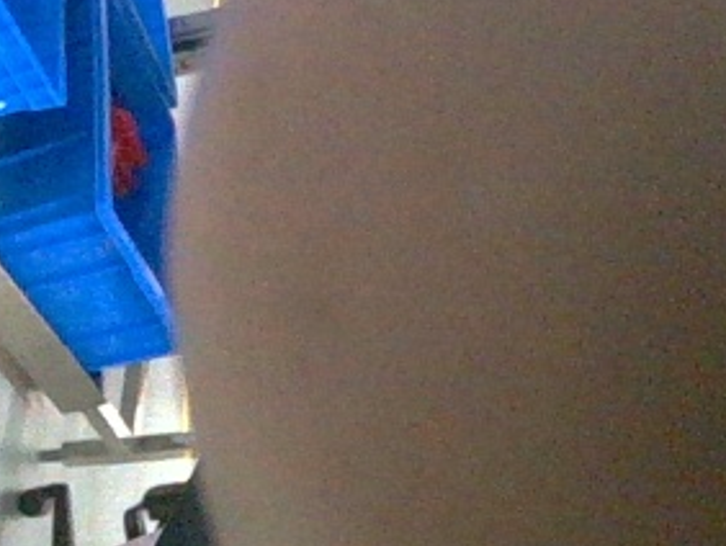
What's the range from the camera to pixel (39, 215)? Roughly is fine. Pixel (39, 215) sits about 1.16 meters away.
Give me the depth of pixel (248, 467). Roughly is fine. Close to 0.06 meters.
So how far is pixel (39, 215) from pixel (248, 467)? Roughly is fine. approx 1.15 meters
Give the 3D distance separating pixel (16, 305) and pixel (207, 506). Roughly is fine. It comes to 1.18 meters.
Can you tell how far pixel (34, 338) is from the camera? Roughly is fine. Approximately 1.24 meters.
Work out how much farther pixel (16, 305) lies from the camera than pixel (230, 513) does. Roughly is fine. Pixel (16, 305) is 1.12 meters farther back.
Roughly how far is pixel (34, 338) from pixel (230, 513) in the actual scene? Roughly is fine. I'd say 1.24 meters.
